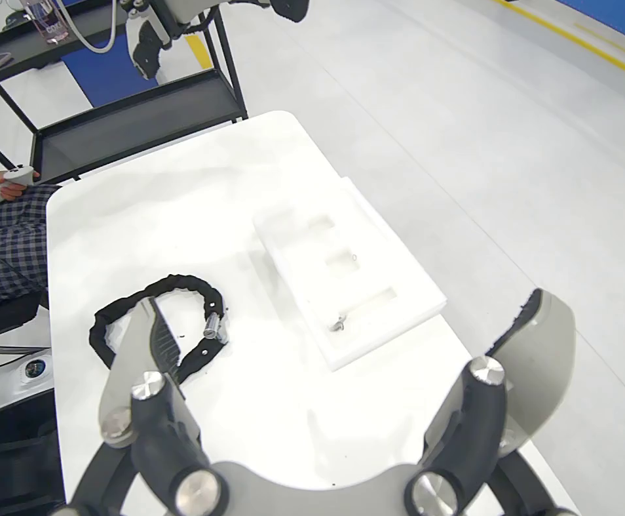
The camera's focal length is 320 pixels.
I need to know: is the point at <285, 368> over 30 cm from the camera? Format: JSON
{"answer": true}
The point at <96, 503> to the point at <3, 206>, how far (cm)? Format: JSON
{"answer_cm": 102.8}
which is deeper the point at <214, 166> or the point at <432, 391>
Format: JSON
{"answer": "point at <214, 166>"}
From where the camera sits, does the point at <449, 111> lie nearer than the point at <96, 503>? Format: JSON
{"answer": false}
